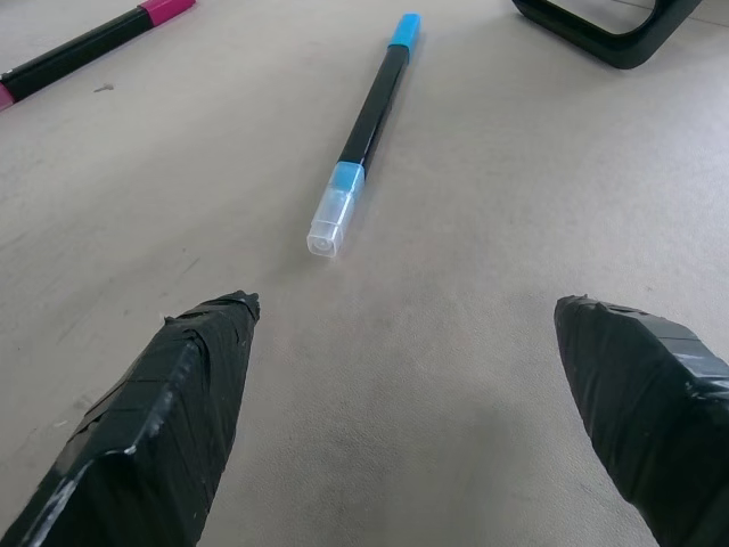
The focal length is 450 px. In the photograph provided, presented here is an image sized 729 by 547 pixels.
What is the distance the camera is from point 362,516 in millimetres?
96

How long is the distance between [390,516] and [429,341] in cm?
4.3

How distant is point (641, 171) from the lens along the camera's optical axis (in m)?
0.152

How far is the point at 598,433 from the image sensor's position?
0.081 meters

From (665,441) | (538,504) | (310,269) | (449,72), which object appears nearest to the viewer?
(665,441)

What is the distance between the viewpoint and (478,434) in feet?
0.339

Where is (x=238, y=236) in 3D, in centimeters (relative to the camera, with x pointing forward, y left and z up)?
(14.5, 3.9, 1.2)

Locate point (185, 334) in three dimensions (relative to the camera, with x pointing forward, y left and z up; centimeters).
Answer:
(7.1, 2.8, -1.0)

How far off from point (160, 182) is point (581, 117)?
15.9 centimetres

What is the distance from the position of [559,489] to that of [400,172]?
0.346ft

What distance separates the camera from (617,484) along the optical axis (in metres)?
0.075

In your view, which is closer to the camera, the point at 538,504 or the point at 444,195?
the point at 538,504

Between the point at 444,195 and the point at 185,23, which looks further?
the point at 185,23

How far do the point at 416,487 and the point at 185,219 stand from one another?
0.110 meters

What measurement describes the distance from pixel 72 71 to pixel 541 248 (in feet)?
0.745

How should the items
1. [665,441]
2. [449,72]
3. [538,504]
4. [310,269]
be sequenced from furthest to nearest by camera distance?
[449,72] → [310,269] → [538,504] → [665,441]

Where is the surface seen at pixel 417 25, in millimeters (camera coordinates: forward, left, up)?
(208, -27, 116)

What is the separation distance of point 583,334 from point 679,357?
0.023 metres

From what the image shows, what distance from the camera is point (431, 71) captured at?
19.4 centimetres

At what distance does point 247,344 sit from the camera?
93 mm

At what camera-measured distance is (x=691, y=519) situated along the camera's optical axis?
0.196 ft

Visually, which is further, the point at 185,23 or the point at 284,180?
the point at 185,23

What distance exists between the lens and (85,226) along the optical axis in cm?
15.2
